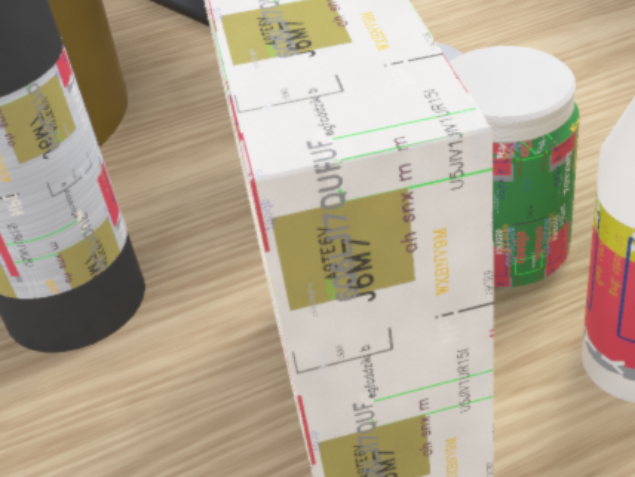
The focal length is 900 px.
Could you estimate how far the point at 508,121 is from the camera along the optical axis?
40.4cm

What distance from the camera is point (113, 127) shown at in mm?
637

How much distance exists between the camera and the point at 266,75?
0.260m

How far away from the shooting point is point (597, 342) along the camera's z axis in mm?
404

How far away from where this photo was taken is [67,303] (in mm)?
464

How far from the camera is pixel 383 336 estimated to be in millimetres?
267

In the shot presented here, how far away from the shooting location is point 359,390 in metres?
0.280

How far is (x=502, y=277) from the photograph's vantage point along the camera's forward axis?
0.464 m

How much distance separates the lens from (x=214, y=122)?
633mm
